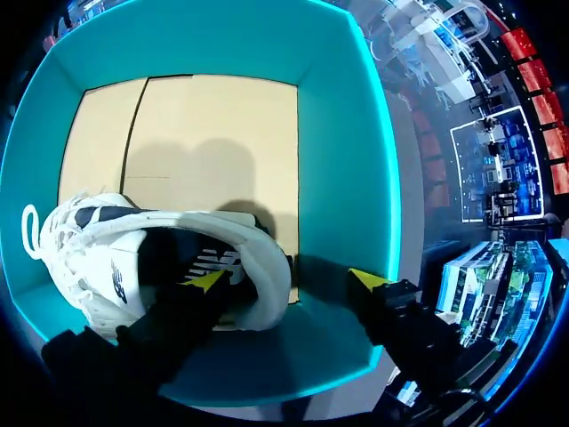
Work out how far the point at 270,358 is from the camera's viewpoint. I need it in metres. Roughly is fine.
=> approximately 0.11 metres
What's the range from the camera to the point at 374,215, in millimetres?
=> approximately 102 millimetres
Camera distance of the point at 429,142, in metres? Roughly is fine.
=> approximately 0.35 metres
